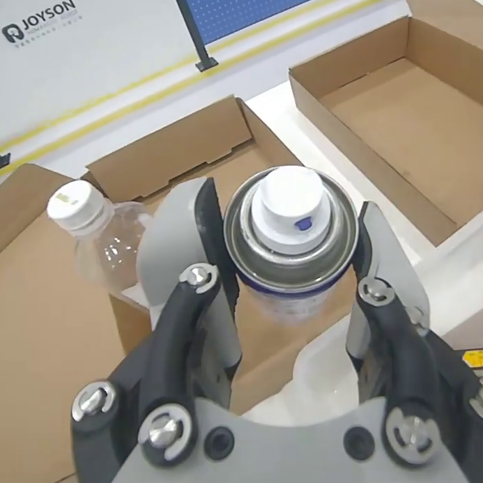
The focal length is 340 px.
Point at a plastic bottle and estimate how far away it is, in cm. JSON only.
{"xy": [108, 232], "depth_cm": 22.2}
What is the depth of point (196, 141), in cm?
43.4
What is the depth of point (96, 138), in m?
1.943
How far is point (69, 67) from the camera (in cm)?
190.7
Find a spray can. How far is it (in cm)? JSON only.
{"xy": [290, 222], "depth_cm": 9.6}
